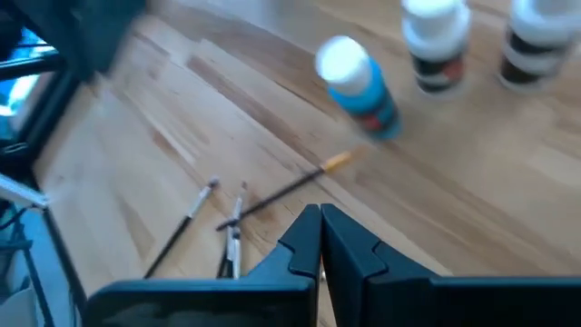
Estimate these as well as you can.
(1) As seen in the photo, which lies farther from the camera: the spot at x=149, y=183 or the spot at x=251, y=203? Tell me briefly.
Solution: The spot at x=149, y=183.
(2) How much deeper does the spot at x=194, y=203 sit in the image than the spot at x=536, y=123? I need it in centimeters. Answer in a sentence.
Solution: I'd say 12.9 cm.
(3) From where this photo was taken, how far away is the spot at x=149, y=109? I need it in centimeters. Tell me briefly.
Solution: Somewhere near 40.1 cm.
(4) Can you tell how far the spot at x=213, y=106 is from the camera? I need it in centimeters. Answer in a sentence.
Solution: The depth is 34.4 cm.
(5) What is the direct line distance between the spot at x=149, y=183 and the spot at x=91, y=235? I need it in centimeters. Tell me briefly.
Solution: roughly 12.7 cm
